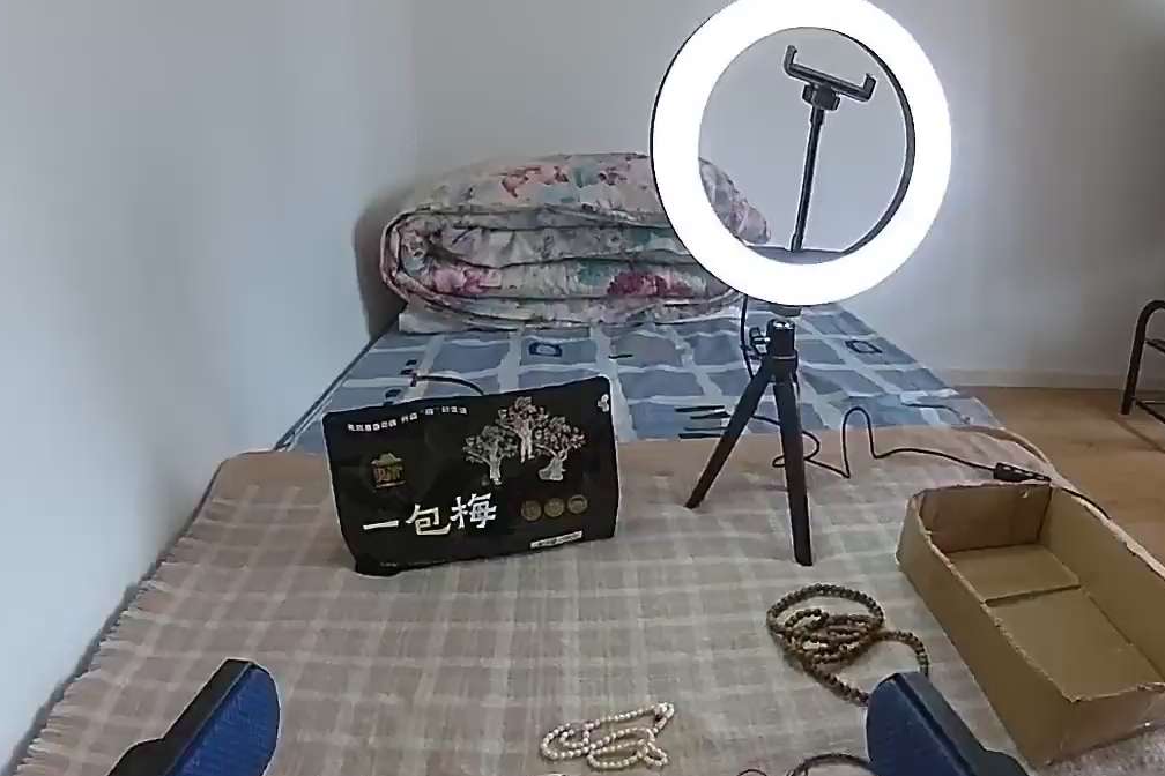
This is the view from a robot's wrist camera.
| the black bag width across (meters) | 0.138 |
